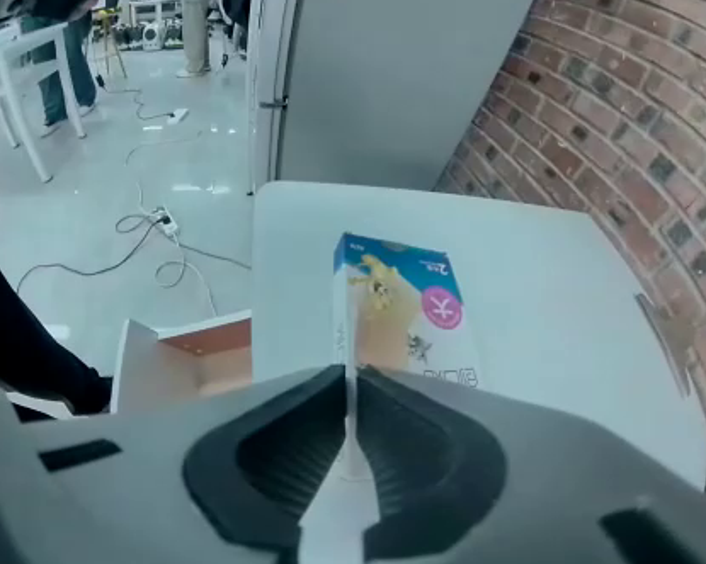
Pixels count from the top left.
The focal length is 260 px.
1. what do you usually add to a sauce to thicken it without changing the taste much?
cornstarch
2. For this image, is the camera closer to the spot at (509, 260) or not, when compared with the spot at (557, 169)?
yes
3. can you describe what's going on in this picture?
a gripper with dark fingers is reaching over a white surface, where there's a colorful item with a cartoon character on it. there's a brick-patterned wall on the right and a shiny pale floor with loose cables on the left. a couple of people's legs show in the background.
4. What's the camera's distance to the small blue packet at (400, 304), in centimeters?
It's 15.5 centimeters away.
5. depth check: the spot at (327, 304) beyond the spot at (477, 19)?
no
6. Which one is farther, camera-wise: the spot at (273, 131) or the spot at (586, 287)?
The spot at (273, 131) is deeper.
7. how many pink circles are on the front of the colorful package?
just one
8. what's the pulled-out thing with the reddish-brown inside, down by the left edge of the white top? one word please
drawer
